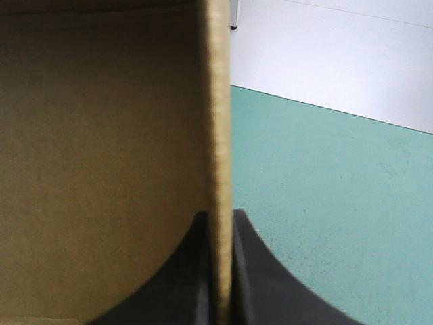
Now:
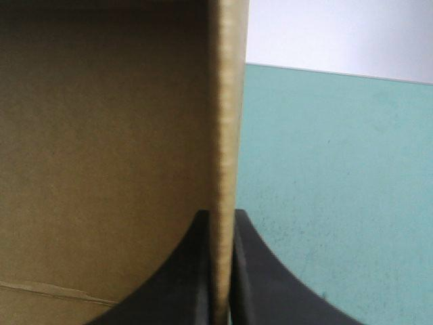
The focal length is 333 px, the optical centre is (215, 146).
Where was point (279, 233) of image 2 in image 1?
[283, 255]
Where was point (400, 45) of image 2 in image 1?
[419, 97]
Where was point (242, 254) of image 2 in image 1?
on the gripper
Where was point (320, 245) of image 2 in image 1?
[321, 271]
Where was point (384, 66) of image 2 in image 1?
[401, 114]
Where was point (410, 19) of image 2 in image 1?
[431, 74]
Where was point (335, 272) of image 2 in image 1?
[332, 299]
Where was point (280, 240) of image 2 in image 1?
[284, 261]
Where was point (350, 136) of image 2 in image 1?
[361, 175]
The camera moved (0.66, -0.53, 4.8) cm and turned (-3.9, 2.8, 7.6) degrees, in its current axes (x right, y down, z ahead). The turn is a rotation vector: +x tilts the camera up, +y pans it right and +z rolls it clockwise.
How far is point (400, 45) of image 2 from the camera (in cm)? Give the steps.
Same point in image 1: (419, 97)
Lens distortion: small
With the camera's turn undone = (419, 97) rotated by (3.9, -2.8, -7.6) degrees = (391, 50)
Parallax in x = 391 − 400 = -9 px, too small to triangulate
Depth ≈ 60.9 cm
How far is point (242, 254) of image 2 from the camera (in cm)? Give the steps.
Same point in image 1: it moves with the camera, so can't triangulate
Depth ≈ 8.8 cm
